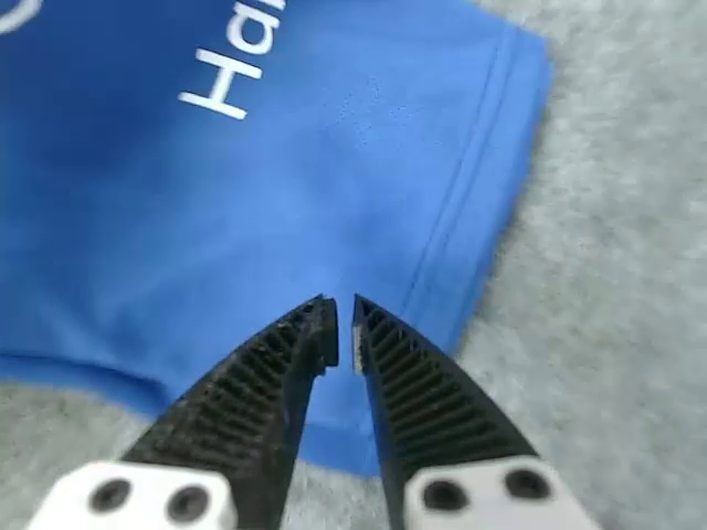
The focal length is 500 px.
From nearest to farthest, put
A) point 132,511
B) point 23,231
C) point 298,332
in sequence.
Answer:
point 132,511
point 298,332
point 23,231

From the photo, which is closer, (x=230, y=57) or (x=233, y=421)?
(x=233, y=421)

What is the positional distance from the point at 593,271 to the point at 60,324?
189 millimetres

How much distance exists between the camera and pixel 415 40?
169 mm

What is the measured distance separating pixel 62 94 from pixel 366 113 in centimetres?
9.7

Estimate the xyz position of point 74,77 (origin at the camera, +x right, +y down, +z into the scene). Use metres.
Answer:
(-0.085, -0.056, 0.156)

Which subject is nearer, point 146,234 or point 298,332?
point 298,332

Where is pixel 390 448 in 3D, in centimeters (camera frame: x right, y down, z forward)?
(0.8, 3.4, 8.9)

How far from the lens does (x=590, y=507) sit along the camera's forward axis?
0.20m

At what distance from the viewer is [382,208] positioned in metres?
0.18

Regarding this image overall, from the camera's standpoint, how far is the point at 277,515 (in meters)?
0.10

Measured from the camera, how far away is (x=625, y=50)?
17.3cm

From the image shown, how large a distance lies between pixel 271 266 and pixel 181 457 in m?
0.10

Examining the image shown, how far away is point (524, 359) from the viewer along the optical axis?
185mm

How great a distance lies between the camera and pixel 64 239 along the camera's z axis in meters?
0.17

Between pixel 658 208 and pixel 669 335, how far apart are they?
4.8cm

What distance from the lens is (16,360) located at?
17.2 cm

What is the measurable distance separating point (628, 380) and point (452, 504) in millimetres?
143

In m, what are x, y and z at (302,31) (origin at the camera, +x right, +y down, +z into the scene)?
(-0.015, -0.076, 0.169)

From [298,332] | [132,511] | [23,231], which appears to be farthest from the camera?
[23,231]

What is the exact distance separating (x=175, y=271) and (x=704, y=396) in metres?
0.20

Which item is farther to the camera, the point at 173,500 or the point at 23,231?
the point at 23,231

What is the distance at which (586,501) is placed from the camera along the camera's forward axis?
0.20 metres
